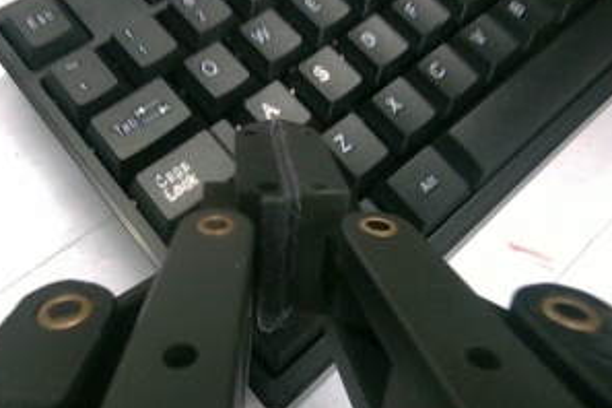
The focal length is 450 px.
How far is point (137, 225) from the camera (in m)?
0.10
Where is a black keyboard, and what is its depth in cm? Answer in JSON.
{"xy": [446, 58], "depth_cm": 12.6}
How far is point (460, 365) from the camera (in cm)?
4.7
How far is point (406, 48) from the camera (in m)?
0.13
